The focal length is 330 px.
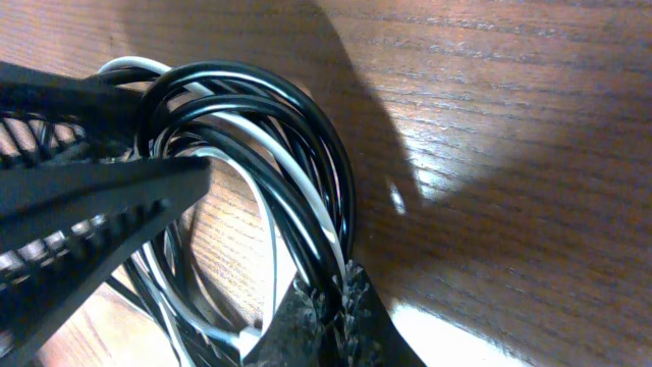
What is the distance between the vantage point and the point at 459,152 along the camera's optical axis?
0.079 meters

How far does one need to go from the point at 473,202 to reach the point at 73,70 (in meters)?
0.214

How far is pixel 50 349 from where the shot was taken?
1.017 feet

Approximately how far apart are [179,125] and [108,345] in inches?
8.37

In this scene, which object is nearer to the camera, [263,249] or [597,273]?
[597,273]

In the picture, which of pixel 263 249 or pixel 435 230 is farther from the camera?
pixel 263 249

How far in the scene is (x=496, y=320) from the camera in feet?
0.267

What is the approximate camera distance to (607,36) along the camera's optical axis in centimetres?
6.1

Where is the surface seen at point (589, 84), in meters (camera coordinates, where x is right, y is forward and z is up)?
(0.052, 0.064, 0.019)

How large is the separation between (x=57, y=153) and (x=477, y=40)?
0.366ft

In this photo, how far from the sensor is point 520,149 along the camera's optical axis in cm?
7.2

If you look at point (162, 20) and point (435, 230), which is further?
point (162, 20)

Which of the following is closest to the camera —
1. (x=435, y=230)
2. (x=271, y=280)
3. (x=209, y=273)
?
(x=435, y=230)

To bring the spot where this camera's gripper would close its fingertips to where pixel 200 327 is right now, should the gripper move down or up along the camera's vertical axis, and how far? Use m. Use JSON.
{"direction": "down", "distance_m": 0.025}

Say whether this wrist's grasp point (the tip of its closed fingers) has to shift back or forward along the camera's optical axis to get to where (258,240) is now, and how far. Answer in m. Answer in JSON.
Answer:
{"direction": "forward", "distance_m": 0.029}

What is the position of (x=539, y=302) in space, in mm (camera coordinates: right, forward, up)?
(50, 75, -28)

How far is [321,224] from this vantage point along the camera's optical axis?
0.084 metres

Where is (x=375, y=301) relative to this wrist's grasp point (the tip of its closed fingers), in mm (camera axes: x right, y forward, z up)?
(12, -22, 9)

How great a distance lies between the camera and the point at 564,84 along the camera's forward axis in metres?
0.066

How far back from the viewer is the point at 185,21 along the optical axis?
0.407 feet

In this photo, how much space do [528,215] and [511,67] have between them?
3.3 centimetres

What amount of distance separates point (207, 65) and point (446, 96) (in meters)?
0.063

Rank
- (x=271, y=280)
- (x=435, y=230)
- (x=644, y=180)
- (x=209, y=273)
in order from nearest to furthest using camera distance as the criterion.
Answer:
(x=644, y=180)
(x=435, y=230)
(x=271, y=280)
(x=209, y=273)

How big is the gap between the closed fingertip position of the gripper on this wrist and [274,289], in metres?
0.024

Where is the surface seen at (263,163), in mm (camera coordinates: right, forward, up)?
(-15, 86, 5)

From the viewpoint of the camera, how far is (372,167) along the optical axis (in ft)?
0.304

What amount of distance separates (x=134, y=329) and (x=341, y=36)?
0.207m
